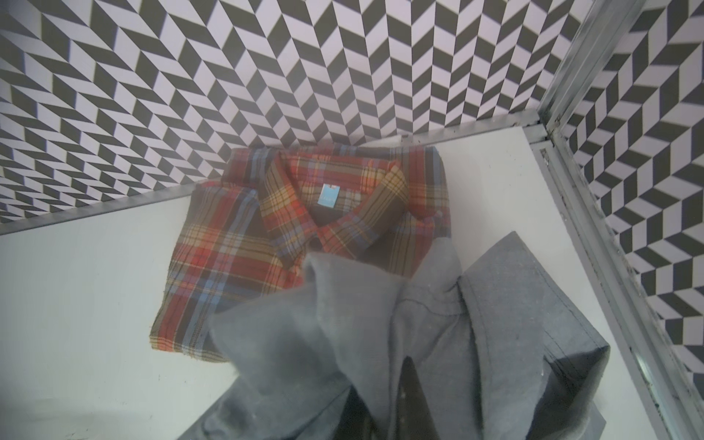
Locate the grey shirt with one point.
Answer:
(380, 343)

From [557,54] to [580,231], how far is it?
20.7cm

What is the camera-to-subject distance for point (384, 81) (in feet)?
0.995

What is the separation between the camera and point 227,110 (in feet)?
1.022

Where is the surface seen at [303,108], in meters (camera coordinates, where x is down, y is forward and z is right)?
(-0.144, 0.324, -0.075)

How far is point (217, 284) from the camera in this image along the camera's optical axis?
287mm

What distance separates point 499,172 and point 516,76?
4.67 inches

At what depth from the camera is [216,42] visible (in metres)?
0.247

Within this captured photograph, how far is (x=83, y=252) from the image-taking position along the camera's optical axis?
1.342ft

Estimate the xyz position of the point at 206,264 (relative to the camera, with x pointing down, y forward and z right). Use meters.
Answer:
(0.044, 0.299, -0.187)

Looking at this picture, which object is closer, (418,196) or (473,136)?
(418,196)

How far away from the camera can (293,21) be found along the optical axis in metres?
0.241

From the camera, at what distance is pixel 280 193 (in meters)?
0.300

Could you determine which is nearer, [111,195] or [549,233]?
[549,233]

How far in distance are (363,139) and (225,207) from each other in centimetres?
21.8

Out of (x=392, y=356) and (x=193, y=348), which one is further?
(x=193, y=348)

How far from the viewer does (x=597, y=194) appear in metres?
0.319

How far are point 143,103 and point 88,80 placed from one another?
0.044 m

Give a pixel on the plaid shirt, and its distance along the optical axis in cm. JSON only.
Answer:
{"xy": [266, 247], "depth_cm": 29.9}
